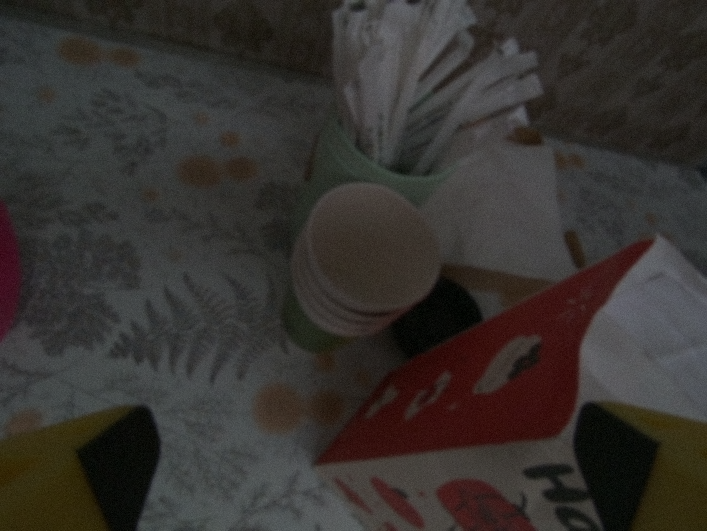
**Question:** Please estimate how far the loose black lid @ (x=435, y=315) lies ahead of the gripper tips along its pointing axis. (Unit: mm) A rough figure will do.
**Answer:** About 289 mm.

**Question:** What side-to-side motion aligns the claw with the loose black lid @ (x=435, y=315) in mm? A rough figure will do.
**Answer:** 74 mm to the right.

